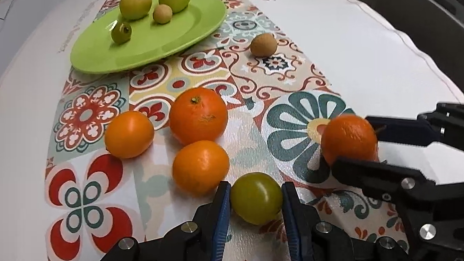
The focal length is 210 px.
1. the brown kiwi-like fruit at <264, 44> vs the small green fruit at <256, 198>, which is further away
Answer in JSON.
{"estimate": "brown kiwi-like fruit"}
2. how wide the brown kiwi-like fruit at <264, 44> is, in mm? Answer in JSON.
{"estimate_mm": 30}
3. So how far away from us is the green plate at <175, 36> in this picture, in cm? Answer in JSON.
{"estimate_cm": 22.3}
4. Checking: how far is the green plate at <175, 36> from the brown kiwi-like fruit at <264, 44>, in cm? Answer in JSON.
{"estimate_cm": 11.0}
